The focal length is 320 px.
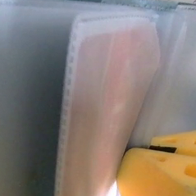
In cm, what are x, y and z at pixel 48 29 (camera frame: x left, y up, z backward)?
(1.1, 1.5, -7.2)

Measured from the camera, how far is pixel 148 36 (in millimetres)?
105

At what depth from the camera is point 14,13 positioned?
0.213 ft

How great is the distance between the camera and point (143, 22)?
0.099 metres

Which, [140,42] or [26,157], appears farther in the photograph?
[140,42]

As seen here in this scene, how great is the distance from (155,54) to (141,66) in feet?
0.034

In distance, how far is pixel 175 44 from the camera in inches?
4.76

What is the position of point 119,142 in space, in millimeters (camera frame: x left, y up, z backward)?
(-7, -15, -111)

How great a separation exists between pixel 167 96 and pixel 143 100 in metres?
0.015

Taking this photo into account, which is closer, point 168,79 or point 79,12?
point 79,12

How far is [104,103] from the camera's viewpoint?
92mm

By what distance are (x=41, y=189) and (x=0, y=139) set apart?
0.023 metres

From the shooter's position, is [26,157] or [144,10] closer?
[26,157]

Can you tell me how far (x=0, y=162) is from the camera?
72 mm

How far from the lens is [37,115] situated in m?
0.077

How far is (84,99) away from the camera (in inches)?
3.16
